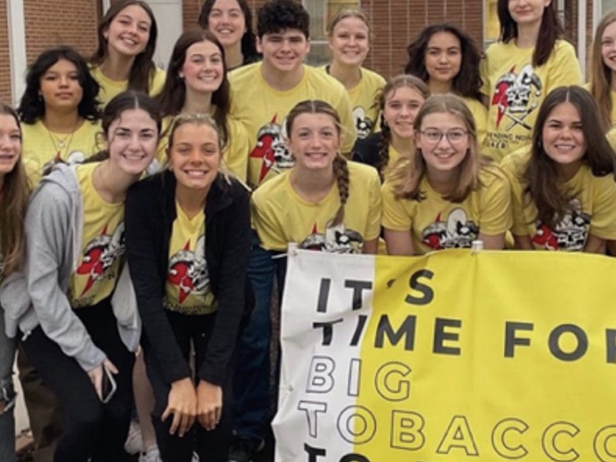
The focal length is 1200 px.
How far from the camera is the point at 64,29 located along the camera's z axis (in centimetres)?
2098

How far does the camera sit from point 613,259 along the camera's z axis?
4.07m

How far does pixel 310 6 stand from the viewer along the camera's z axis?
2236 centimetres

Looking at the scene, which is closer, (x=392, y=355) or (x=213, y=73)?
(x=392, y=355)

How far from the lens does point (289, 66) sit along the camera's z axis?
5463mm

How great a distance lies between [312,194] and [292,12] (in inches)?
43.5

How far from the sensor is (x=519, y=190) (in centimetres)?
460

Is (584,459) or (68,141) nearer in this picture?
(584,459)

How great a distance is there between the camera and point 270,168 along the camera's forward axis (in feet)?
17.8

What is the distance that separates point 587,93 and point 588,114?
0.12 m

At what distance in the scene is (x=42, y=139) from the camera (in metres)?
4.95

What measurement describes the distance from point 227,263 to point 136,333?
43 cm

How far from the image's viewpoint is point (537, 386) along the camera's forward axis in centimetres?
402

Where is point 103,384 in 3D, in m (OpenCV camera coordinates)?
(-0.72, 0.54, 4.30)

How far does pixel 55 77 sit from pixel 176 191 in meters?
0.91

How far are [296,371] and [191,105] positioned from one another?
58.6 inches

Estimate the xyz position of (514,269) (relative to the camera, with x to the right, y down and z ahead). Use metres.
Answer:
(0.72, 0.13, 4.16)

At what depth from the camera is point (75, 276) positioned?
14.2ft

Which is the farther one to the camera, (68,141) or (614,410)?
(68,141)

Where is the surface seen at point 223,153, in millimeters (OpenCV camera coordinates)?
(-363, -332, 5195)

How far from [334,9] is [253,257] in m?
18.1
